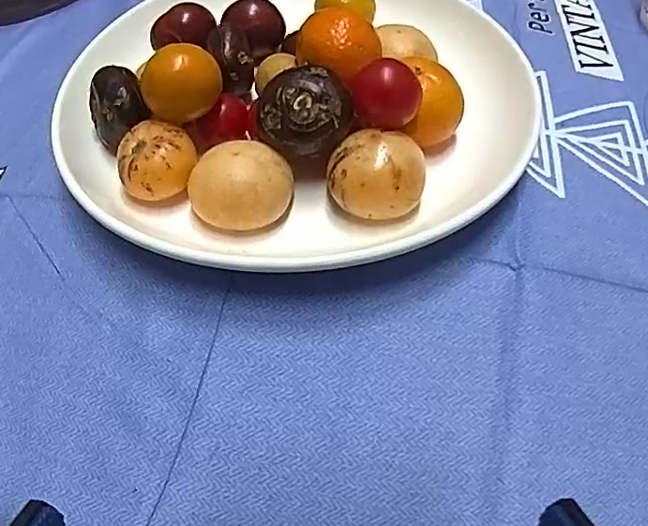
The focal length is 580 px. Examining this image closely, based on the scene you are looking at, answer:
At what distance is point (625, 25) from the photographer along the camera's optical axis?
38.4cm

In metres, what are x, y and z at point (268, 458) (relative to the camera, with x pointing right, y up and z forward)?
(-0.021, -0.075, 0.213)

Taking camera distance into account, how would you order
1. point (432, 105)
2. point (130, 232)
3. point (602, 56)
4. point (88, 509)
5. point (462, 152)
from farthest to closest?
point (602, 56) > point (462, 152) > point (432, 105) > point (130, 232) > point (88, 509)

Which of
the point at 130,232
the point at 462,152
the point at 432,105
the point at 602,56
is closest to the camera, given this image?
the point at 130,232

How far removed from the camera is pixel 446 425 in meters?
0.220

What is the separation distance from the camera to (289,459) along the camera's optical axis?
21.3 cm

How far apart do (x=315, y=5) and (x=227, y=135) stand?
123 millimetres

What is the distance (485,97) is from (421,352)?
0.510ft

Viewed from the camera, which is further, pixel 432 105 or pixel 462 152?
pixel 462 152

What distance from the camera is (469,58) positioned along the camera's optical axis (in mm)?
323

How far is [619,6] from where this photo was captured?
402 mm

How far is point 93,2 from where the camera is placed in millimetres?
417

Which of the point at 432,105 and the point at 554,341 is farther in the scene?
the point at 432,105

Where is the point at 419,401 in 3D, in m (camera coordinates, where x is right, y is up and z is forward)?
(0.039, -0.055, 0.225)

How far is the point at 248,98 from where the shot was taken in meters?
0.309

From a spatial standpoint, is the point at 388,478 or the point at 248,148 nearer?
the point at 388,478

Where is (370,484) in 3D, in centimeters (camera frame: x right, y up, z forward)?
(1.8, -8.3, 20.7)

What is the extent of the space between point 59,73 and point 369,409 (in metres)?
0.309

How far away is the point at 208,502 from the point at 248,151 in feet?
0.482

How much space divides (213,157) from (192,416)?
112 millimetres

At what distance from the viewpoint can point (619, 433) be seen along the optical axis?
0.214 m

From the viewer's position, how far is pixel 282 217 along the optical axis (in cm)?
26.7

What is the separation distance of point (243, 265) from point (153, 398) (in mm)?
68
